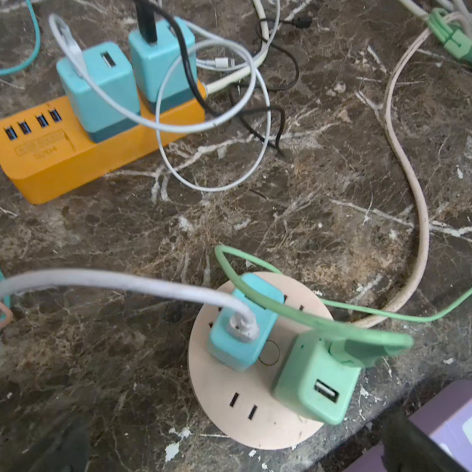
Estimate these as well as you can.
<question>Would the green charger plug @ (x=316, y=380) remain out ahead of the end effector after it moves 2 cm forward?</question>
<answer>Yes</answer>
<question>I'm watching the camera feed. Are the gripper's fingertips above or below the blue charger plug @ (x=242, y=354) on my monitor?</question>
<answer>Below</answer>
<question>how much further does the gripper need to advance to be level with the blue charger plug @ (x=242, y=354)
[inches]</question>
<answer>1.8 in</answer>
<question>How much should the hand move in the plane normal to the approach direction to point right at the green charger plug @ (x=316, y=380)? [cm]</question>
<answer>Right by 4.0 cm, down by 2.3 cm</answer>
